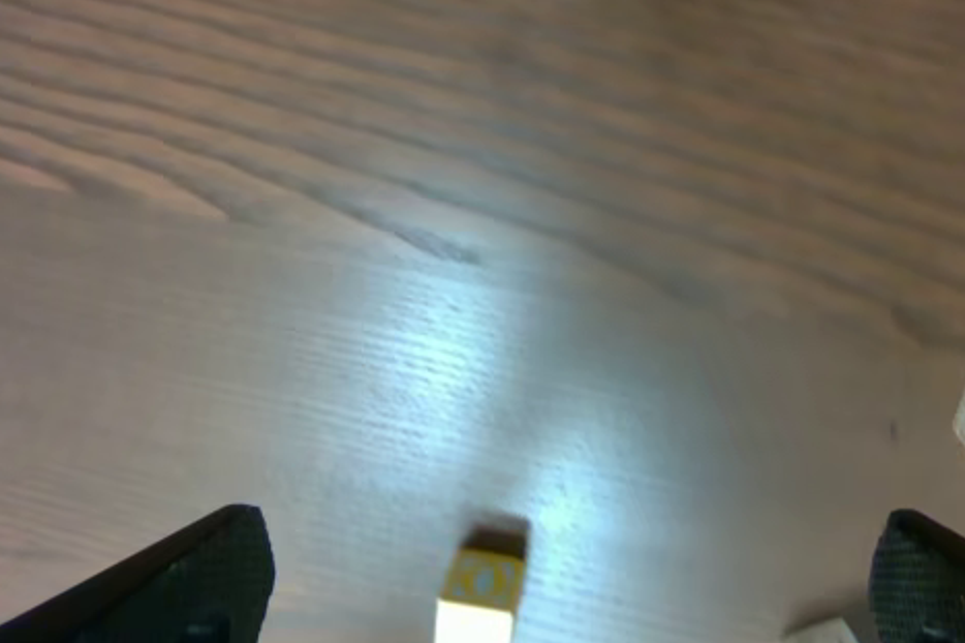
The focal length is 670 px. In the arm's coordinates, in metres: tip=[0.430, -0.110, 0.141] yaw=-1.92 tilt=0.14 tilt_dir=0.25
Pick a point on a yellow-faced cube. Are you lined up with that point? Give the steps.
Yellow-faced cube: at (484, 582)
Going straight down, the gripper lands at: (595, 258)
Offset right in the picture ≈ -0.042 m
Offset up in the picture ≈ -0.135 m
Picture right, in the arm's axes = (cos(yaw), sin(yaw)) = (cos(-1.92), sin(-1.92)) = (-0.342, -0.940)
Picture up, in the arm's axes = (-sin(yaw), cos(yaw)) = (0.940, -0.342)
Move = offset right × picture right + offset up × picture up = -0.042 × (-0.342, -0.940) + (-0.135) × (0.940, -0.342) = (-0.113, 0.086) m
New position = tip + move = (0.430, -0.110) + (-0.113, 0.086) = (0.317, -0.024) m
Distance to move = √((-0.113)² + 0.086²) = 0.142 m
Lined up (within 0.02 m)? 0.142 ≥ 0.02, so no
